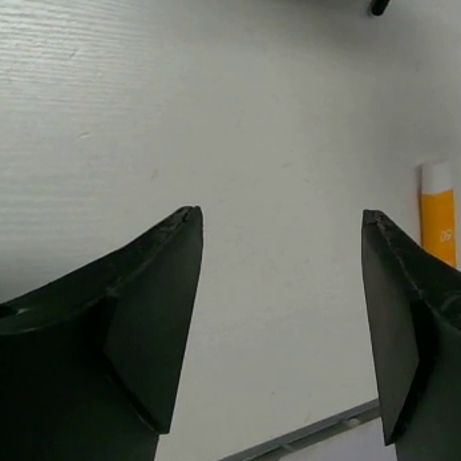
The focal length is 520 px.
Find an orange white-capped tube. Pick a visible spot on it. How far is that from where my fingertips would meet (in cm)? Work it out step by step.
Where the fingertips would meet: at (279, 220), depth ≈ 14.9 cm
Orange white-capped tube: at (436, 176), depth ≈ 48.9 cm
Forward = object depth - fingertip depth = 48.9 - 14.9 = 34.0 cm
Right of the fingertips ≈ 13.5 cm
Down from the fingertips ≈ -0.3 cm
Distance = √(forward² + right² + down²) = √(34.0² + 13.5² + (-0.3)²) = 36.6 cm
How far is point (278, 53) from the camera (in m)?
0.382
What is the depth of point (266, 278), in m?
0.384
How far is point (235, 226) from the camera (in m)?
0.366
